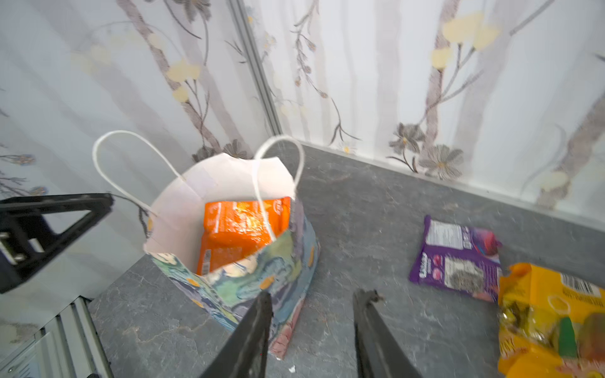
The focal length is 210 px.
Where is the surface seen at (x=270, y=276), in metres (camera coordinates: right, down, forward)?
(-0.046, 0.101, 0.243)

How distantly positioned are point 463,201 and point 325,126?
445 millimetres

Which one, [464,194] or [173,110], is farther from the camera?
[173,110]

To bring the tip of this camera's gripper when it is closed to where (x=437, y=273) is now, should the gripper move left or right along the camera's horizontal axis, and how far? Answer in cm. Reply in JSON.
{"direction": "right", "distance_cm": 23.4}

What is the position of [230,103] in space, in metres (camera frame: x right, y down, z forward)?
(-0.266, -0.244, 0.710)

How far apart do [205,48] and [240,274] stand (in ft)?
2.069

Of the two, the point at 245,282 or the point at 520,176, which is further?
the point at 520,176

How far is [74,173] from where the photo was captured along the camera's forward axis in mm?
467

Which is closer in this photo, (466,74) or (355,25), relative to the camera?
(466,74)

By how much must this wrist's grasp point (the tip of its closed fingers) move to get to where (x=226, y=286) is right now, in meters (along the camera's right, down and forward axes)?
(-0.084, 0.048, 0.120)

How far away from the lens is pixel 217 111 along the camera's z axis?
684 millimetres

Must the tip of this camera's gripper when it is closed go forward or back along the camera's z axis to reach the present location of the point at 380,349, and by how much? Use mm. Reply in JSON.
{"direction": "back", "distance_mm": 35}

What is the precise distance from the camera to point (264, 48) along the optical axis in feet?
2.242

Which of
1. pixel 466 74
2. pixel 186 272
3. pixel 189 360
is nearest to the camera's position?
pixel 186 272

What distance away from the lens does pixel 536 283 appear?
1.004 feet

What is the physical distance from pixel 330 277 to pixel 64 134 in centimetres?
61.6

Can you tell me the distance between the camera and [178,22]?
53.8 cm

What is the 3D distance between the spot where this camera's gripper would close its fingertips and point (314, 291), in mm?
373

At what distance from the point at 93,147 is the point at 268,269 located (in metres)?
0.530

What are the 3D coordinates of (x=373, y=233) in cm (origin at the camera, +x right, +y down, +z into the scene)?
(14.6, 11.2, 49.5)

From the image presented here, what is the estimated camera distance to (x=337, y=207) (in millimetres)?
567

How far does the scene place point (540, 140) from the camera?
424mm

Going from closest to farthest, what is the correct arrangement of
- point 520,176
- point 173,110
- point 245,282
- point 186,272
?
point 245,282 < point 186,272 < point 520,176 < point 173,110

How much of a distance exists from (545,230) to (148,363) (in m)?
0.808

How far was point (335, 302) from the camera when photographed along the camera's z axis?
16.16 inches

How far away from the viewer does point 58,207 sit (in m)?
0.202

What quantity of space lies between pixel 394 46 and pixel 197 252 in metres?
0.558
